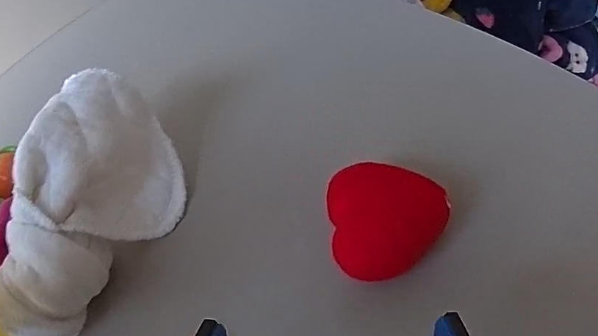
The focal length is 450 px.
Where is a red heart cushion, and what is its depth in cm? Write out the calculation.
Position in the image: (389, 212)
Edges: (334, 225), (448, 213)
Size in pixels = sqrt((448 - 334)^2 + (225 - 213)^2) = 115 px
Actual size ≈ 4.2 cm
Depth = focal length * actual size / size in pixels = 450 * 4.2 / 115 = 16.4 cm
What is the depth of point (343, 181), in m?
0.171
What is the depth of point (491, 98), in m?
0.214
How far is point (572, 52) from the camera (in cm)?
40.7
